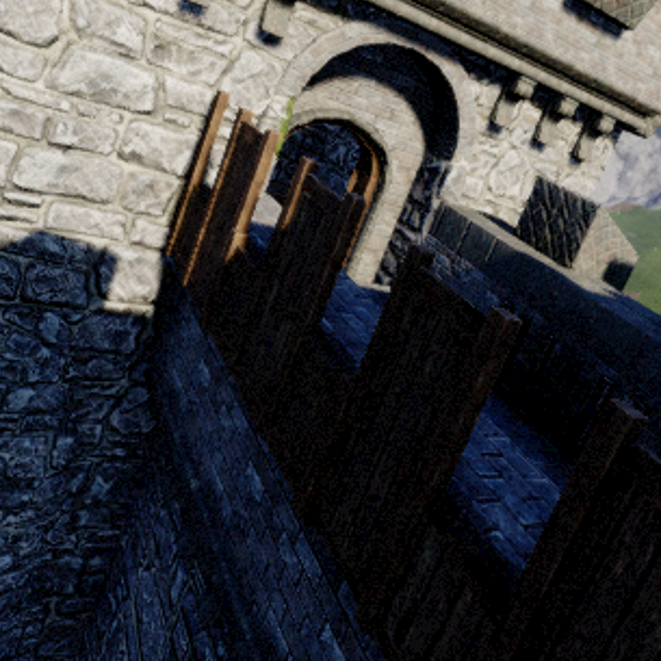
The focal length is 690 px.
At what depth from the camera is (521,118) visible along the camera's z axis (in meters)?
10.7

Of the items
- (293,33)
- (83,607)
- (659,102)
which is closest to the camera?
(293,33)

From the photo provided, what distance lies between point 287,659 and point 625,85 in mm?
9611

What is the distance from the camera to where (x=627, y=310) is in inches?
316

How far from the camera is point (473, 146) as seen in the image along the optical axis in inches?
418

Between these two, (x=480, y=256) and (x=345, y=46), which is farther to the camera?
(x=480, y=256)

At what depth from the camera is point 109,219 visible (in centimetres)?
904

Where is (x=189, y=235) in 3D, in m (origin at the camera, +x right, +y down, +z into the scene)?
(-1.69, -1.23, 8.70)

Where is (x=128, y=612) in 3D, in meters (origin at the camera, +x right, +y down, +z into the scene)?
(-2.70, 3.79, 10.67)

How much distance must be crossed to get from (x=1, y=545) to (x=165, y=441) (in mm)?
3075

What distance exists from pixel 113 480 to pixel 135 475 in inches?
11.8

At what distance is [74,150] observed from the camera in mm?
8463

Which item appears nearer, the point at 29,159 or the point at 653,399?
the point at 653,399

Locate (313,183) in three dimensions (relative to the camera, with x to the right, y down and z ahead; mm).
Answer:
(-134, -1321, 6020)

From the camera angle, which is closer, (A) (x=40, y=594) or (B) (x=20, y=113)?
(B) (x=20, y=113)

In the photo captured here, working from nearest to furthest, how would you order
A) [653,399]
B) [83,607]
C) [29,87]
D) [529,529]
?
[529,529], [653,399], [29,87], [83,607]

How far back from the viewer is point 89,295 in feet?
31.0

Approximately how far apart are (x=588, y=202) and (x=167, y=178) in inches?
219

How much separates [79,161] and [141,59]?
56.7 inches

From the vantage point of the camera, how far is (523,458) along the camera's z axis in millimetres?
5121

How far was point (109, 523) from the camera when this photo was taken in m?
11.4

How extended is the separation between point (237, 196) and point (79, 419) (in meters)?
4.51

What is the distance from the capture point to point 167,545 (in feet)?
32.1
